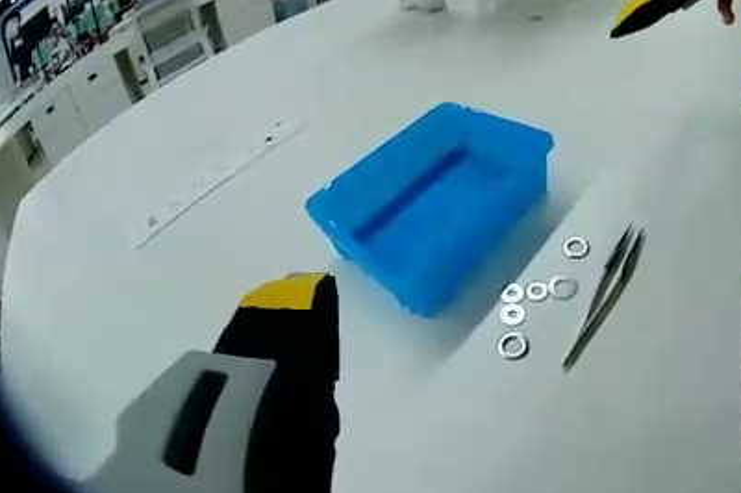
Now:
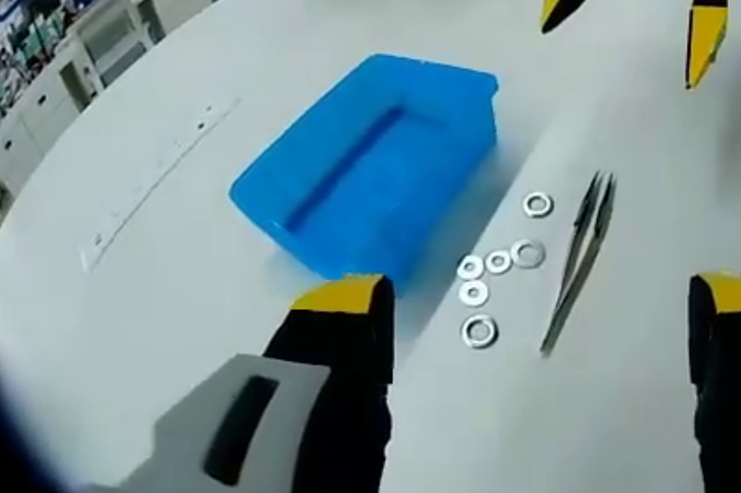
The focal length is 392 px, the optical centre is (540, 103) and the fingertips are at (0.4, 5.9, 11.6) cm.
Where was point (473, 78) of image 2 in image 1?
[531, 134]
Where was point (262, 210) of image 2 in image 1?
[334, 223]
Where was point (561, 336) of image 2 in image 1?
[582, 356]
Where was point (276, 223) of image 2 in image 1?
[346, 236]
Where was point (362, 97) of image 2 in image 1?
[430, 138]
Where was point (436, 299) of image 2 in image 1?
[478, 316]
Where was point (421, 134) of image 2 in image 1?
[479, 177]
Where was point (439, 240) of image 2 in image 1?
[487, 269]
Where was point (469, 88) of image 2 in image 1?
[527, 142]
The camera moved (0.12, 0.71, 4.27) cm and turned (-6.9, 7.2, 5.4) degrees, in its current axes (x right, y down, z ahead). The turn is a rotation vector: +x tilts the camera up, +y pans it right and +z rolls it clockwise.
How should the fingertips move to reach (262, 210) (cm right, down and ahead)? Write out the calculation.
Match in image 1: (334, 223)
Lens distortion: too large to triangulate
Depth by eye ≈ 20.8 cm
Right of the camera ≈ -18.7 cm
Down from the camera ≈ 7.2 cm
Offset = (right, down, depth) − fingertips = (-18.7, 7.2, 20.8) − (0.4, 5.9, 11.6) = (-19.1, 1.3, 9.2) cm
Between the fingers? no
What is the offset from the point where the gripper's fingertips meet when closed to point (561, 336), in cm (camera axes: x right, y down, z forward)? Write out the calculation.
Match in image 1: (582, 356)
Lens distortion: too large to triangulate
Depth by eye ≈ 17.4 cm
Right of the camera ≈ 1.1 cm
Down from the camera ≈ 11.9 cm
Offset = (right, down, depth) − fingertips = (1.1, 11.9, 17.4) − (0.4, 5.9, 11.6) = (0.7, 6.0, 5.8) cm
Between the fingers? no
